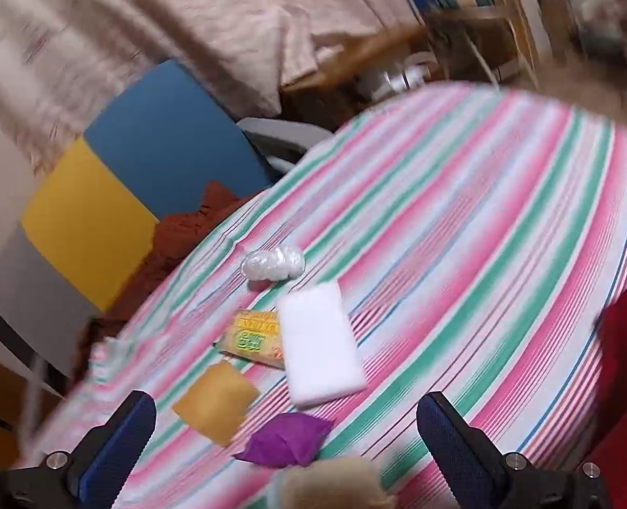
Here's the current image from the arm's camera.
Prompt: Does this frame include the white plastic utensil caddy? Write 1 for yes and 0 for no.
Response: 0

Prompt: Give the pixel coordinates of a blurred beige roll. Answer "can't see it" if you can't see it.
Response: 330,500

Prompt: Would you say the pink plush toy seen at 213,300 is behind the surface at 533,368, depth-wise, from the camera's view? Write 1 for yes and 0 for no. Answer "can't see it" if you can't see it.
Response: can't see it

Prompt: Find a yellow-green snack pack. Give the pixel, then the depth in centimeters. Answer "can't see it" if you can't see it.
Response: 254,339, 28 cm

Prompt: Camera distance of the tan square pouch, in centimeters? A rough figure will do. Reply in plain English. Answer "can't see it" if you can't see it.
Response: Around 23 cm.

Prompt: what depth is the surface at 114,228 at
In centimeters, please. A rough figure will do. Reply in plain English.
Response: Looks like 84 cm.

Prompt: Is the white block seen at 320,346 or the surface at 507,400 the nearer one? Reply in plain English. Answer "can't see it" if you can't see it.
Response: Pretty sure it's the surface at 507,400.

Prompt: Please tell me the depth of the surface at 169,163 as seen from the camera. In centimeters, please. A rough figure will do. Reply in plain English.
Response: The surface at 169,163 sits about 85 cm away.

